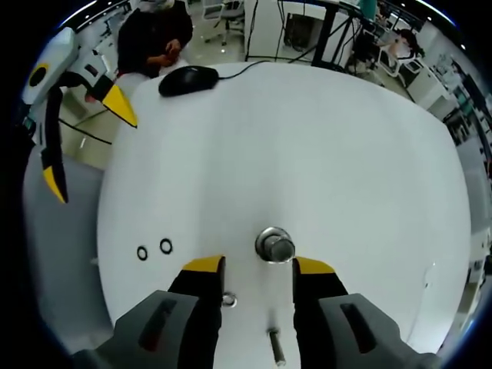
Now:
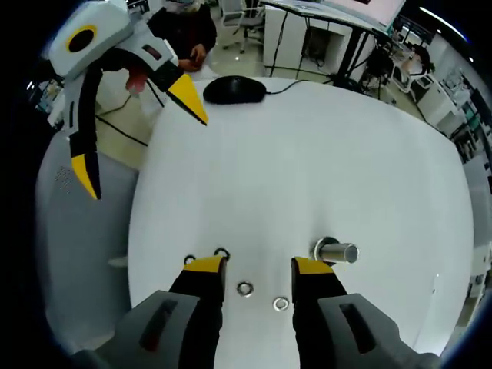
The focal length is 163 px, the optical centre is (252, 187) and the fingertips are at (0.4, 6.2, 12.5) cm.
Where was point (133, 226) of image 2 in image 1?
[101, 226]
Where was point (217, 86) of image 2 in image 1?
[170, 79]
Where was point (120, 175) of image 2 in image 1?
[87, 177]
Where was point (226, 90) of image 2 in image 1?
[179, 81]
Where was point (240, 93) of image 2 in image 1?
[193, 82]
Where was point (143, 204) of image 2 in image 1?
[109, 203]
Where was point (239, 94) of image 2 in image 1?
[192, 84]
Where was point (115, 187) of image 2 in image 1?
[85, 188]
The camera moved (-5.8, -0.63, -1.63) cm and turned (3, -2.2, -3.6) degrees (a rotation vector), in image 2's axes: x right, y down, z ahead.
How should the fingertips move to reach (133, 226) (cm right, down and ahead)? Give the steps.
Match in image 1: (101, 226)
Lens distortion: too large to triangulate
Depth: about 18.7 cm
Right of the camera: about -17.3 cm
Down from the camera: about 5.6 cm
From the fingertips = (right, down, depth) - fingertips = (-17.3, 5.6, 18.7) - (0.4, 6.2, 12.5) = (-17.7, -0.6, 6.2) cm
Between the fingers? no
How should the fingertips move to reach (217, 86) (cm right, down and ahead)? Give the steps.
Match in image 1: (170, 79)
Lens distortion: too large to triangulate
Depth: about 23.6 cm
Right of the camera: about -6.0 cm
Down from the camera: about -17.4 cm
From the fingertips = (right, down, depth) - fingertips = (-6.0, -17.4, 23.6) - (0.4, 6.2, 12.5) = (-6.4, -23.6, 11.1) cm
Between the fingers? no
